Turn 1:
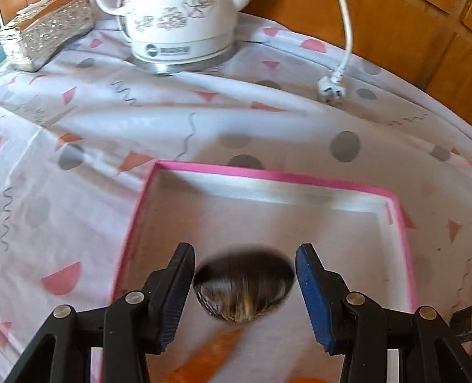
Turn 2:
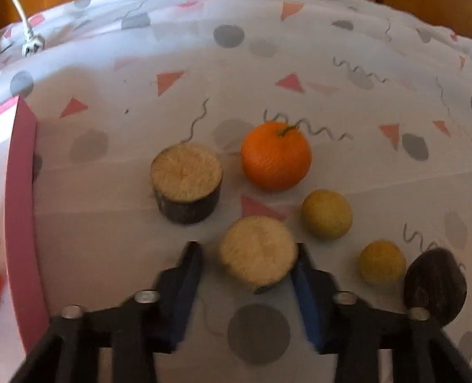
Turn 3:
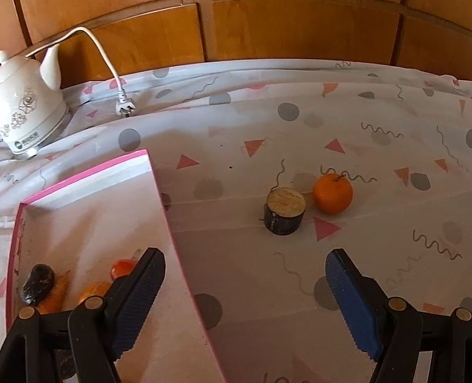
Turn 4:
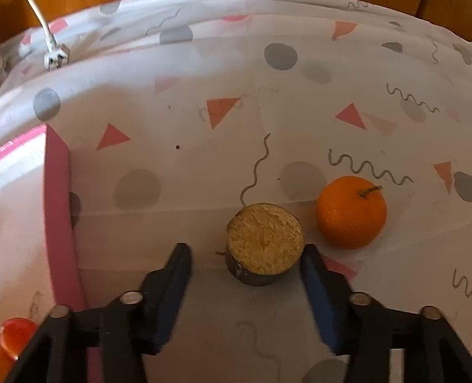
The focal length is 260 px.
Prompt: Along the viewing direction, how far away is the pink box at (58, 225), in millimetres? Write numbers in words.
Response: One hundred fourteen millimetres

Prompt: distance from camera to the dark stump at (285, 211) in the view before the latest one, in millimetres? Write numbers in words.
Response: Two hundred eleven millimetres

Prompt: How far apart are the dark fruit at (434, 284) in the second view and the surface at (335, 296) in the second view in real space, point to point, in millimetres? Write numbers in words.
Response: Seventy millimetres

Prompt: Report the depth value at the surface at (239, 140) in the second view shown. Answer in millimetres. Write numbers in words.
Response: One hundred sixty-five millimetres

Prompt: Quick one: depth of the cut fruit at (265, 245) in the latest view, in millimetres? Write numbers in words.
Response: One hundred ten millimetres

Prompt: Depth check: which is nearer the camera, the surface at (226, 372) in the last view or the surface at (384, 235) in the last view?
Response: The surface at (226, 372) in the last view

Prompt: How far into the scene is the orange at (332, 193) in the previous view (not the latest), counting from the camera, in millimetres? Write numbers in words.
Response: Two hundred eighteen millimetres

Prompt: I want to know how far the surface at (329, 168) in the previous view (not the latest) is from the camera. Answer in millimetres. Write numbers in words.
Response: Two hundred seventy-eight millimetres

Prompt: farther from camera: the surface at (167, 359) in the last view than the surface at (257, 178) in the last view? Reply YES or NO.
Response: NO

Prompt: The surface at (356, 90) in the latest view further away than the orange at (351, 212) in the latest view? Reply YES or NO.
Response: YES

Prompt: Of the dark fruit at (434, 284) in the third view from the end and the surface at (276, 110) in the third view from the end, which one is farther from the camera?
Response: The surface at (276, 110) in the third view from the end

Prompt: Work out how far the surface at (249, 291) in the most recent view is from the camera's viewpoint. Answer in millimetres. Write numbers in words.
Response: One hundred twenty-three millimetres

